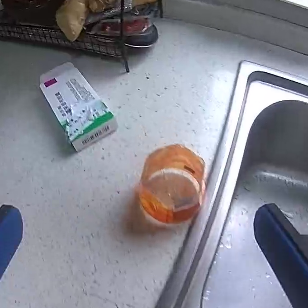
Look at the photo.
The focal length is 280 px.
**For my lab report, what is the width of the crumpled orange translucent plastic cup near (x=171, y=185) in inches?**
2.1

